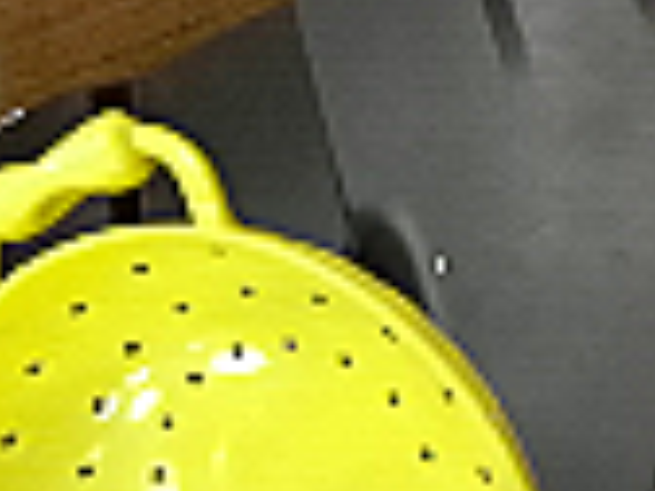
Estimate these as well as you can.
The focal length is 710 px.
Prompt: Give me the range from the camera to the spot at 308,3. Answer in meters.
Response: ~0.493 meters

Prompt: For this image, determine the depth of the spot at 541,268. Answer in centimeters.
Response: ~39.6 centimeters

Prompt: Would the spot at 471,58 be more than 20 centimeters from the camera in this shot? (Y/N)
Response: Y

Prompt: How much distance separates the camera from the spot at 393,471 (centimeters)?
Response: ~14.4 centimeters

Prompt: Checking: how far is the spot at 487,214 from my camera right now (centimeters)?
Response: ~41.6 centimeters

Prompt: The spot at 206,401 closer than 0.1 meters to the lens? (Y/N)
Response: N

